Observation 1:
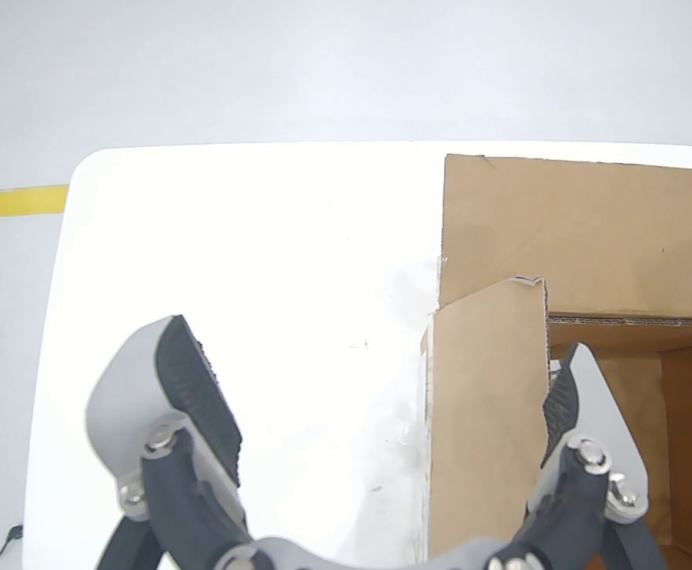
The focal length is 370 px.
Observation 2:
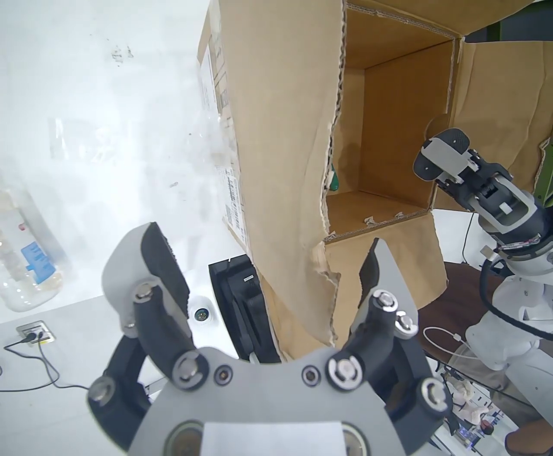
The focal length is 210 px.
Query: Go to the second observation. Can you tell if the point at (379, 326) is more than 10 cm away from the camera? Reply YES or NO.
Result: NO
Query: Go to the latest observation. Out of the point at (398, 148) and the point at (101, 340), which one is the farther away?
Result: the point at (101, 340)
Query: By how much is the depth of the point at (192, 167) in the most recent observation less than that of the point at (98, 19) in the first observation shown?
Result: 120.7 cm
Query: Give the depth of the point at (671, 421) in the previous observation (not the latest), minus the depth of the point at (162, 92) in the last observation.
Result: 10.1 cm
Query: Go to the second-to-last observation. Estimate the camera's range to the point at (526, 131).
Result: ~119.7 cm
